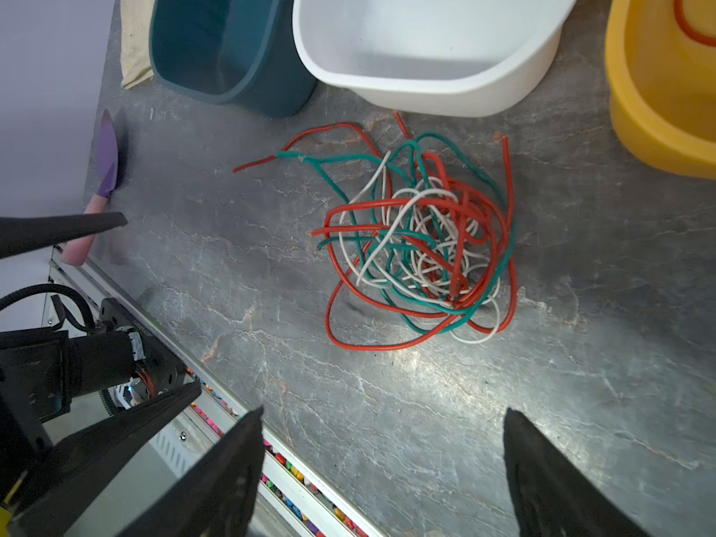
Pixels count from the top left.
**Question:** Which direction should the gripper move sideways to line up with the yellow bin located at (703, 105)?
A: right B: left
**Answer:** A: right

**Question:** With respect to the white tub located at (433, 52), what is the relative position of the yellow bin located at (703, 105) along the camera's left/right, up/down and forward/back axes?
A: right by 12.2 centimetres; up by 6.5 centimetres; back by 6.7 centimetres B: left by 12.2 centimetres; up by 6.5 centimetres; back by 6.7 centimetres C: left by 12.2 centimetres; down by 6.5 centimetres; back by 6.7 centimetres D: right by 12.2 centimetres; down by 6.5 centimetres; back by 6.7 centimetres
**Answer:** D: right by 12.2 centimetres; down by 6.5 centimetres; back by 6.7 centimetres

